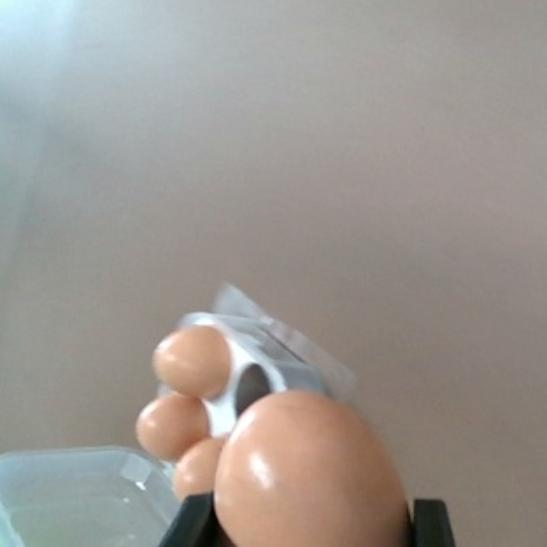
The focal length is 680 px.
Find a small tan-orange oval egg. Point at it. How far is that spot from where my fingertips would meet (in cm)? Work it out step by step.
Where the fingertips would meet: pixel (319, 535), depth ≈ 16.4 cm
Small tan-orange oval egg: pixel (311, 497), depth ≈ 14.7 cm
Ahead = object depth - fingertip depth = 14.7 - 16.4 = -1.7 cm
Right of the fingertips ≈ -0.1 cm
Down from the fingertips ≈ -1.5 cm
Distance = √(ahead² + right² + down²) = √((-1.7)² + (-0.1)² + (-1.5)²) = 2.3 cm
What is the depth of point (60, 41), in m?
0.65
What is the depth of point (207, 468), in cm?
35.2
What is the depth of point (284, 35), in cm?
42.2
